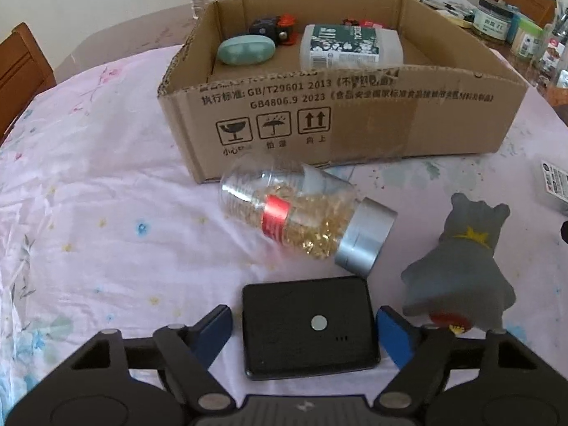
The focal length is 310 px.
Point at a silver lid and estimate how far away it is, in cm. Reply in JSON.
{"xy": [369, 228], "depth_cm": 14.1}
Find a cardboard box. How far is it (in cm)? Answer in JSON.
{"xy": [453, 99], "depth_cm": 16.9}
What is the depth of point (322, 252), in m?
0.15
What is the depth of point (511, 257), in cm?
17.6
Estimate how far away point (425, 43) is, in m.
0.29
